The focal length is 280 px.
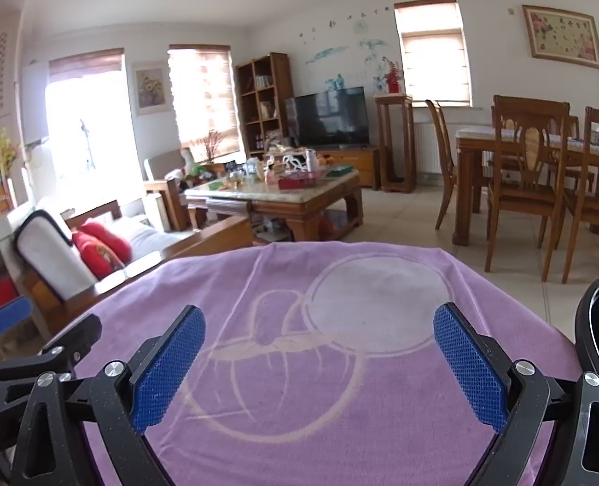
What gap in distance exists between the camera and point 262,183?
2164 mm

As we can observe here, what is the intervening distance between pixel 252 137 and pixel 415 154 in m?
2.53

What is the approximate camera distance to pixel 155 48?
2815mm

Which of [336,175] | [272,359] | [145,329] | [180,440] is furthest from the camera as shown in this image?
[336,175]

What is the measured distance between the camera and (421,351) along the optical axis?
0.20 m

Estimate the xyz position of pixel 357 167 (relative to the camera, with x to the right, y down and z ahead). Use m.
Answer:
(0.668, -0.881, 3.216)

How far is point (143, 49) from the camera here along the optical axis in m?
2.69

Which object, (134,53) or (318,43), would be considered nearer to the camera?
(134,53)

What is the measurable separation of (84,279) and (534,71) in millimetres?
3954

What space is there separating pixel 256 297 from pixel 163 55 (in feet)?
13.47

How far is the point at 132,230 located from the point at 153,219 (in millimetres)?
1045

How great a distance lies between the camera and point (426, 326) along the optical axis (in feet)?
0.72

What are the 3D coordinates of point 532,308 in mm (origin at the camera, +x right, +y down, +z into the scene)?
(1169, 348, 1059)

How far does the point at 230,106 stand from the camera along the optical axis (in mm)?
3968

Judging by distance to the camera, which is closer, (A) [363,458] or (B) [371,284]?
(A) [363,458]

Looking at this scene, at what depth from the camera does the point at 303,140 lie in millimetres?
3775

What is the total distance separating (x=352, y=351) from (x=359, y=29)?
3957 millimetres

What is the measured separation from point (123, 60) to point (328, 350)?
400.7 cm

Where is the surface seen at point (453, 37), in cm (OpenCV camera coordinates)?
(175.9, -238.6, 230.9)

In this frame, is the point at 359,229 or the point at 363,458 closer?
the point at 363,458

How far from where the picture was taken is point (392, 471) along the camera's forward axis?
11.6 cm

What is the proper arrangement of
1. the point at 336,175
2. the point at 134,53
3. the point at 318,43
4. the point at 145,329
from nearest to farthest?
the point at 145,329, the point at 336,175, the point at 134,53, the point at 318,43

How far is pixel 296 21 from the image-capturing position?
10.821 feet
